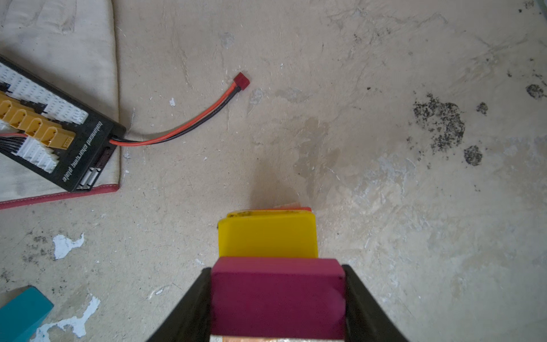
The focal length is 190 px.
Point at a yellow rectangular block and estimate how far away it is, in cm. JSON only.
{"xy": [268, 235], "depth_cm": 11.3}
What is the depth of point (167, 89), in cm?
20.2
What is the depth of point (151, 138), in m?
0.195
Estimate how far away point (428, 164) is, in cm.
19.1
